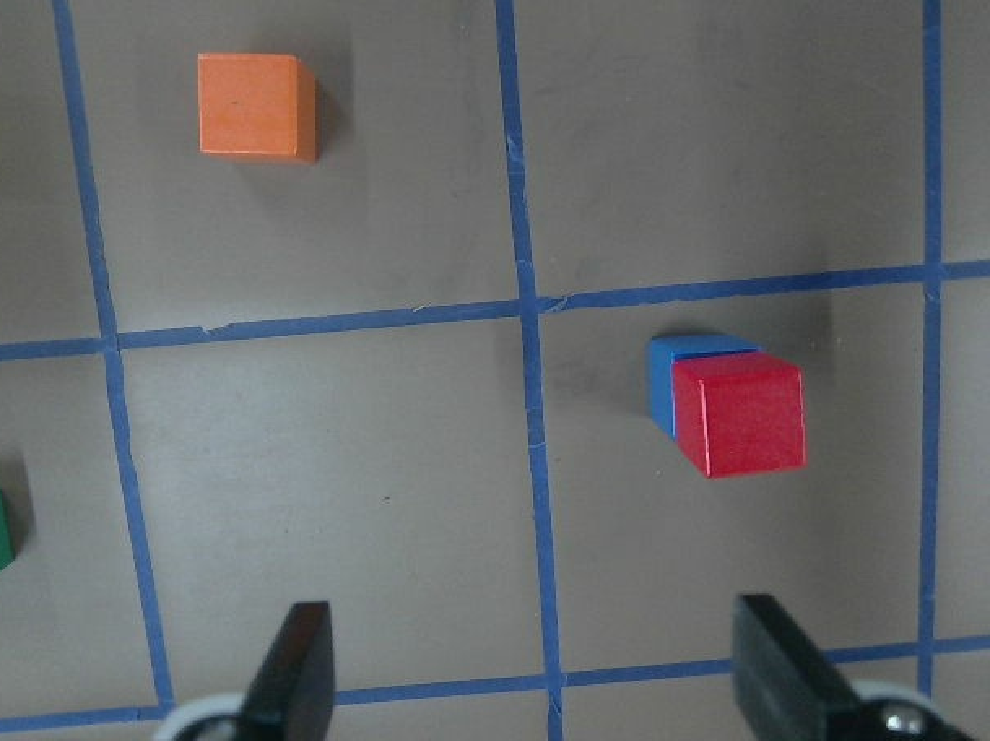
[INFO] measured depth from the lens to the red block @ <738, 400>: 352 millimetres.
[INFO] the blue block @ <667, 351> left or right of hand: Right.
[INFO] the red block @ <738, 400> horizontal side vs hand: Right.
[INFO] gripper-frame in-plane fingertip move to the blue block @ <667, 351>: 92 millimetres to the right and 30 millimetres up.
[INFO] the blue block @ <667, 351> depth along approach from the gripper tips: 252 millimetres.
